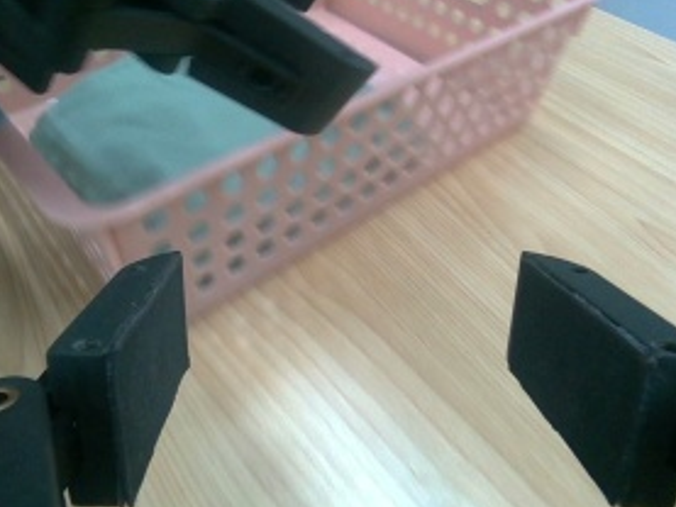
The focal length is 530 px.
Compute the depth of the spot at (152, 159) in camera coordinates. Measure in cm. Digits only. 25.1
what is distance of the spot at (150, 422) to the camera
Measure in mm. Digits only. 77
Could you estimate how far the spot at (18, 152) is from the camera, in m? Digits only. 0.165
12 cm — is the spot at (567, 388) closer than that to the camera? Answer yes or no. yes
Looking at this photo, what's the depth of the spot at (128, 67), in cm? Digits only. 29.0
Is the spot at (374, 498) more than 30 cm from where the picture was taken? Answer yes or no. no
